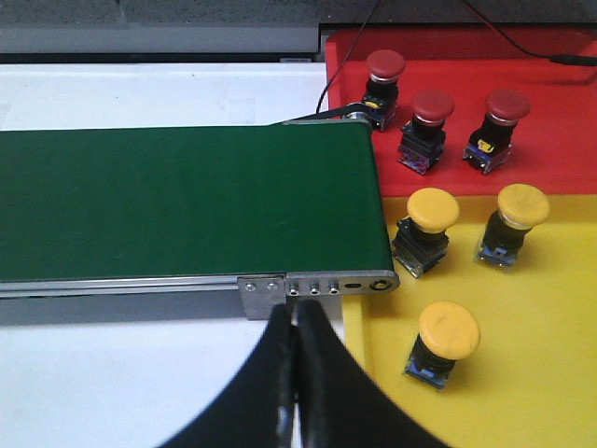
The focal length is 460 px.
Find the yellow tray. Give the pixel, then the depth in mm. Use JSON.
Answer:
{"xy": [550, 374], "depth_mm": 340}

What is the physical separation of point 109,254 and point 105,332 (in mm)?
80

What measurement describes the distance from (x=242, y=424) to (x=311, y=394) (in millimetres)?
16

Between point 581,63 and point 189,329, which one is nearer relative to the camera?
point 189,329

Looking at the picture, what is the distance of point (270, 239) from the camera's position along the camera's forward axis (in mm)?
336

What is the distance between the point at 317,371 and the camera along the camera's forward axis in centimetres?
8.1

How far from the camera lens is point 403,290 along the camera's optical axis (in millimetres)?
384

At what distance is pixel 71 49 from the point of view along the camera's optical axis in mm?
573

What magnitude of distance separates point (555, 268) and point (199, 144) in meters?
0.32

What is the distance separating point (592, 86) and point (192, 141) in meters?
0.46

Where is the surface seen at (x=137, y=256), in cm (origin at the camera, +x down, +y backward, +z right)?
(3.1, -32.8, -11.2)

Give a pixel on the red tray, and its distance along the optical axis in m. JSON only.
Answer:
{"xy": [561, 139], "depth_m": 0.484}

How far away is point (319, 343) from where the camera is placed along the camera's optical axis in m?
0.09

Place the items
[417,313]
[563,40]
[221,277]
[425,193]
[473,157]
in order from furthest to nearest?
1. [563,40]
2. [473,157]
3. [417,313]
4. [425,193]
5. [221,277]

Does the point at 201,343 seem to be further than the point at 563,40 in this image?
No

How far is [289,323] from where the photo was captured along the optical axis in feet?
0.33

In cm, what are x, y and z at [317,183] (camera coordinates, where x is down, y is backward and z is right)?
(-2.4, -36.7, 1.8)

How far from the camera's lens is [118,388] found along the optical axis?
34.4 cm

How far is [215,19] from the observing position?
52.1cm
